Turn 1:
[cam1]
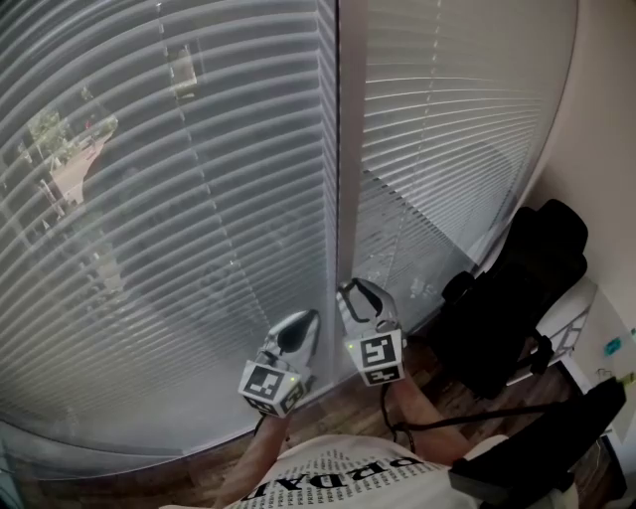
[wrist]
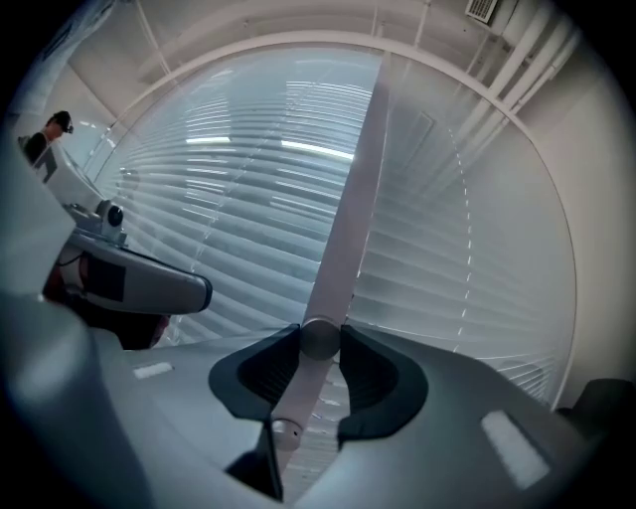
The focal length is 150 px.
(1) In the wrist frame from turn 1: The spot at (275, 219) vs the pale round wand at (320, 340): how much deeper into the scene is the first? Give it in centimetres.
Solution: 7.3cm
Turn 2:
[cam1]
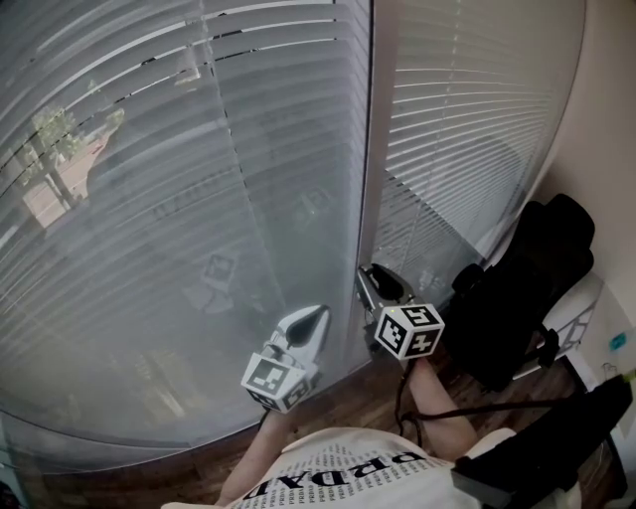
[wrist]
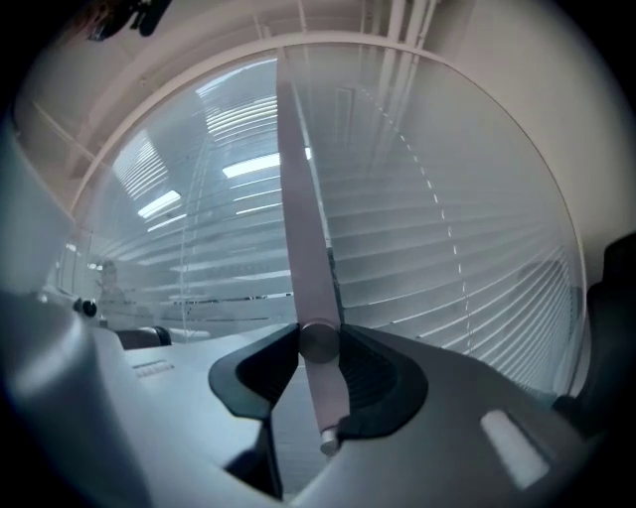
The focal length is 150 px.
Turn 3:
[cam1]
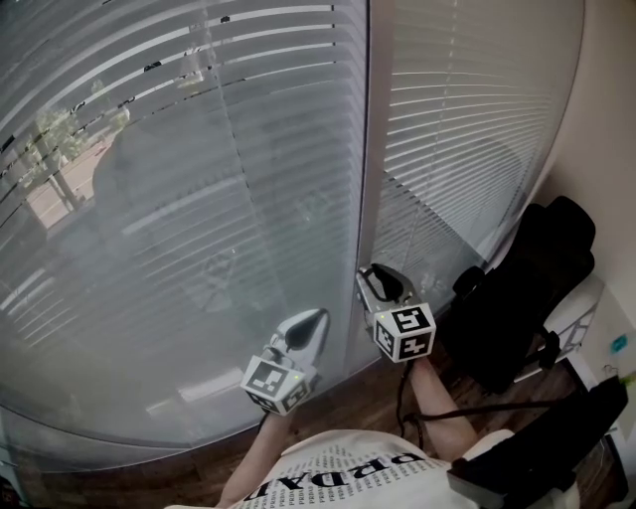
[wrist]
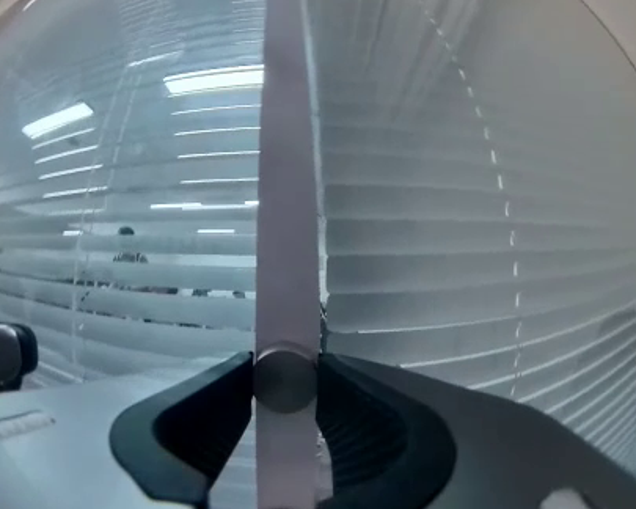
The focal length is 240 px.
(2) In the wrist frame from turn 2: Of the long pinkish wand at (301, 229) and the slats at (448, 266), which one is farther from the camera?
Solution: The slats
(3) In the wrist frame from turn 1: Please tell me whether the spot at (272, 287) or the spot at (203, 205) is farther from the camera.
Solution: The spot at (203, 205)
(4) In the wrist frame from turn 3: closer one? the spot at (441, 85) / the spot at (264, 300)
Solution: The spot at (264, 300)
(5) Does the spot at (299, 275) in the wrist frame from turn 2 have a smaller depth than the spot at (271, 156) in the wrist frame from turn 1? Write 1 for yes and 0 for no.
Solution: 1
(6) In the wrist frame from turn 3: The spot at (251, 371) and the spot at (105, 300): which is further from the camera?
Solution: The spot at (105, 300)
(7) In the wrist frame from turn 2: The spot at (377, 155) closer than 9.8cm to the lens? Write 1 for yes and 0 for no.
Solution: 0
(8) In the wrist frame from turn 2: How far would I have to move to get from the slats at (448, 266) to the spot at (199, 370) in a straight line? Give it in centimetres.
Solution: 33.0cm
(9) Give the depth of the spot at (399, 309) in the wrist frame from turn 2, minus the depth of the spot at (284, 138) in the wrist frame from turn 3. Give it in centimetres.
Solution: 2.3cm
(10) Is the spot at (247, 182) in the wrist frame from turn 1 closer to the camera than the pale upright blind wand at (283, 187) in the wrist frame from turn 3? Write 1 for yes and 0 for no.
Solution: 0
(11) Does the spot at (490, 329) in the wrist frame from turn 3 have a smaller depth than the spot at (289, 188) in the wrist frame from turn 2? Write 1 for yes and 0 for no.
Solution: 0
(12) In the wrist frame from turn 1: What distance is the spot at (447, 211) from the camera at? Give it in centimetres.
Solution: 16.8cm
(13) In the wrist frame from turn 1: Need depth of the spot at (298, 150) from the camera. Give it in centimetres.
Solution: 19.8cm
